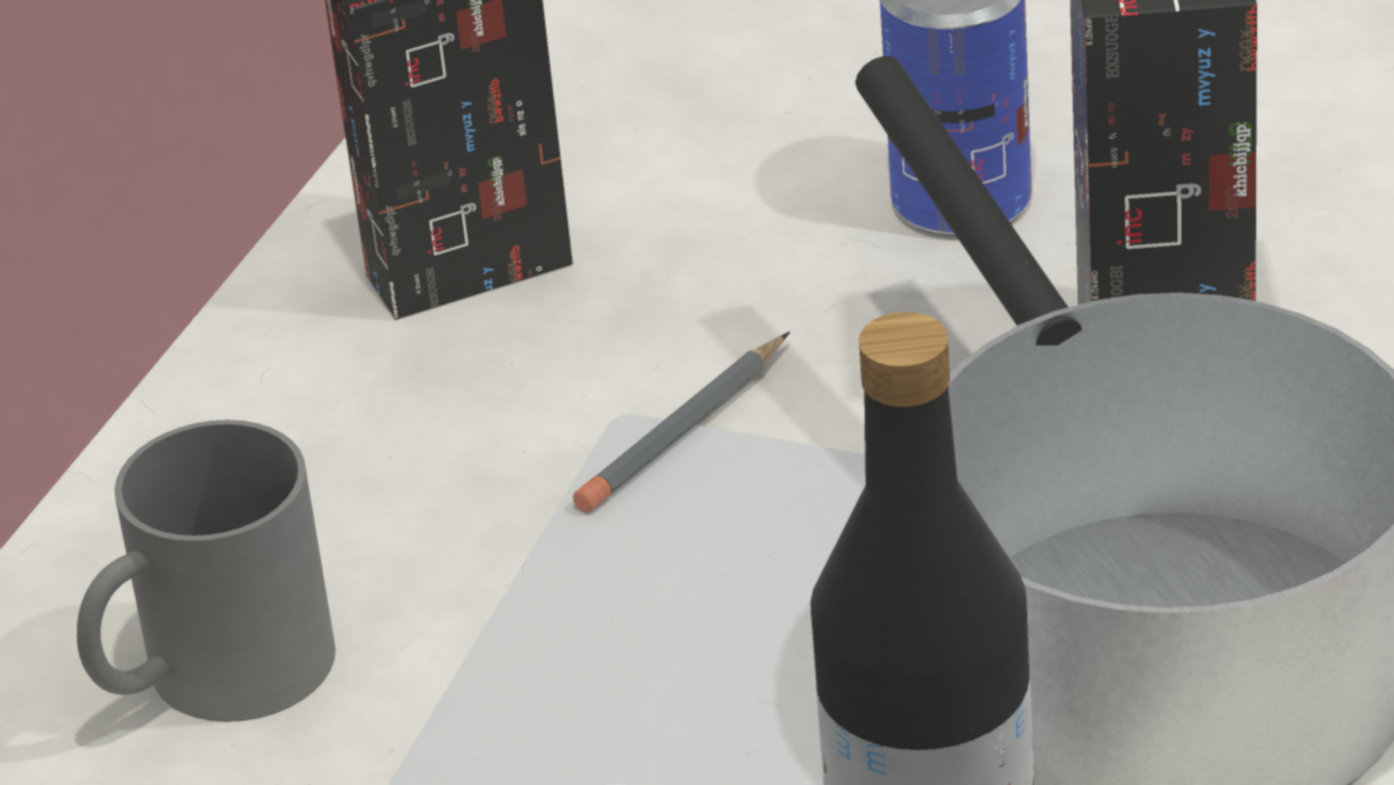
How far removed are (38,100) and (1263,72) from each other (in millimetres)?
1637

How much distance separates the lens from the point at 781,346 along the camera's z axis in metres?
1.948

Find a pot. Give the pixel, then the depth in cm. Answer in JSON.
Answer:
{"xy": [1173, 510], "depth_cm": 182.4}

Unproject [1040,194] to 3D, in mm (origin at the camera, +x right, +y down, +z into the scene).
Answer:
(161, -93, 2026)

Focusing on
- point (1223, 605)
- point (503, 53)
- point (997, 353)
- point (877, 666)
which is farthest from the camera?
point (503, 53)

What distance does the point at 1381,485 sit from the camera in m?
1.744

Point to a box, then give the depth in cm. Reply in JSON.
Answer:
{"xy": [1165, 146], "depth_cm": 180.6}

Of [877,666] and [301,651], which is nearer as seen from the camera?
[877,666]

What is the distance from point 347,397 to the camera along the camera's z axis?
1.942 m

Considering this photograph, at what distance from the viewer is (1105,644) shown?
1622 mm

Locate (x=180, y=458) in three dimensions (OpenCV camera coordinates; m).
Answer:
(-0.213, 0.027, 1.779)

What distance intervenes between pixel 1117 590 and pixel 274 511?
350 mm

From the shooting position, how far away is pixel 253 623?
1.744m

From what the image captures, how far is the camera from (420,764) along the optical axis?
1.741 meters

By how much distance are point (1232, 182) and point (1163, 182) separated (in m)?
0.029

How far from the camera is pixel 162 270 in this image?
3.310 m

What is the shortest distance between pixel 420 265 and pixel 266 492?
0.704ft

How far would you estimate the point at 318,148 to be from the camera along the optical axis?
342.6 cm

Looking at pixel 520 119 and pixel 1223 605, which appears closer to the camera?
pixel 1223 605
